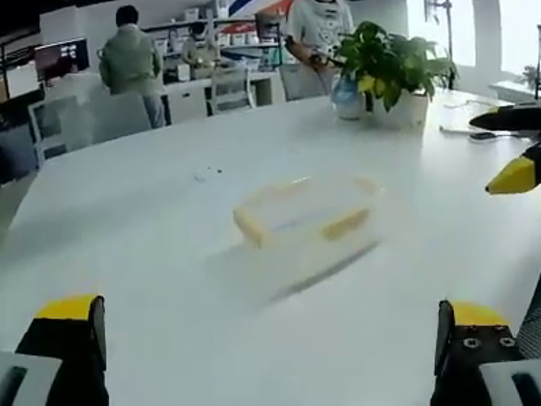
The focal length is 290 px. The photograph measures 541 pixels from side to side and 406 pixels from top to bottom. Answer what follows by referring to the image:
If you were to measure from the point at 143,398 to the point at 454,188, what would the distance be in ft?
1.824

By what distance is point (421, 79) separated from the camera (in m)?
0.715

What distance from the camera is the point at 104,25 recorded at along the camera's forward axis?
12.690ft

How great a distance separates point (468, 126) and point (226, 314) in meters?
0.984

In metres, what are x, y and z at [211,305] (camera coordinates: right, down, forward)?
(-0.062, 0.111, 0.291)

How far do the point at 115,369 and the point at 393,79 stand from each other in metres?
0.890

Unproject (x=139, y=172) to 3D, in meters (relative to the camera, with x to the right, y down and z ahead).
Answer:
(-0.323, -0.069, 0.658)

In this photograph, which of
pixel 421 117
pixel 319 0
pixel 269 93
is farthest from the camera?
pixel 269 93

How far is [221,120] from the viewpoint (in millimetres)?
1077

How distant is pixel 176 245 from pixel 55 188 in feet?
1.615

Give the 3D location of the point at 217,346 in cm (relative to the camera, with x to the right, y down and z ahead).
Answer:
(-5.0, 13.6, 24.5)

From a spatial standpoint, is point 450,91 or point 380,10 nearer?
point 450,91

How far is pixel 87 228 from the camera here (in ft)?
1.438

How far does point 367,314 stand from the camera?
26.2 centimetres

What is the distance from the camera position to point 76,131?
1.163 metres

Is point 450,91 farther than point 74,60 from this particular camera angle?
No

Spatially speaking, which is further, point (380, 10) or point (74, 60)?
point (380, 10)

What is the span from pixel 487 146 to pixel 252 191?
658 mm

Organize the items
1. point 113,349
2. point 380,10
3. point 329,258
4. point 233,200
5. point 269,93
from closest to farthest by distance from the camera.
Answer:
point 113,349 < point 329,258 < point 233,200 < point 269,93 < point 380,10

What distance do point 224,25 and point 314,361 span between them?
19.286 feet

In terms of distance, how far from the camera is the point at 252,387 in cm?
20.5

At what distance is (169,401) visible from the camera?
19.0 cm

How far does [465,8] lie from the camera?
3.312 m
